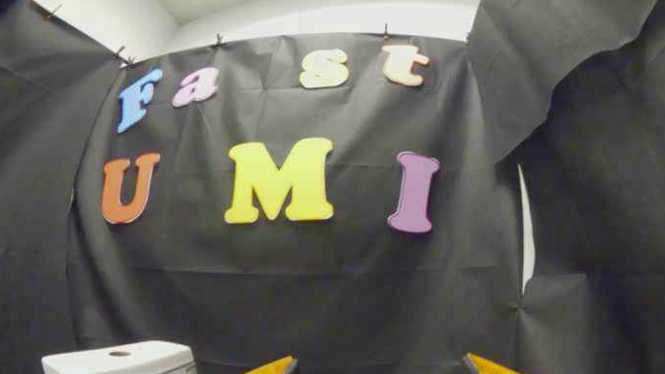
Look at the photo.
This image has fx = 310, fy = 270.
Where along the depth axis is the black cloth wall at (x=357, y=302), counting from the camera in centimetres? Approximately 100.3 cm.
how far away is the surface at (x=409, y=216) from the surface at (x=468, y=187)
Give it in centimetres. Approximately 24.4 cm.
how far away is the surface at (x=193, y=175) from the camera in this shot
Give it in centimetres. Approximately 116.0 cm.
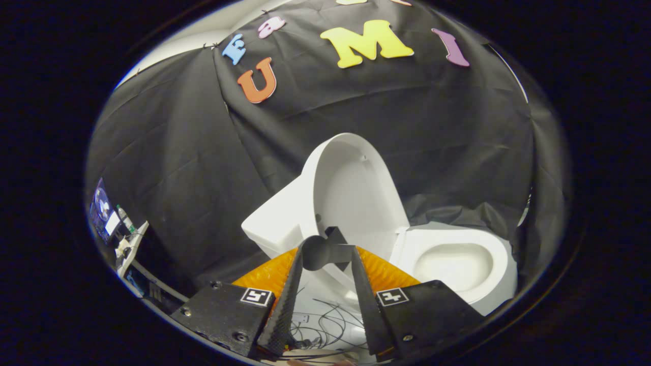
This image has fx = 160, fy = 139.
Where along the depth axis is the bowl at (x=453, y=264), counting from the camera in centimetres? Approximately 33.9 cm.
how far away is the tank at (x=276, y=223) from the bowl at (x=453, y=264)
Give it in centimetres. Approximately 52.9 cm.
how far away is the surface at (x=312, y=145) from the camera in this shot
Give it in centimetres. Approximately 101.3 cm.
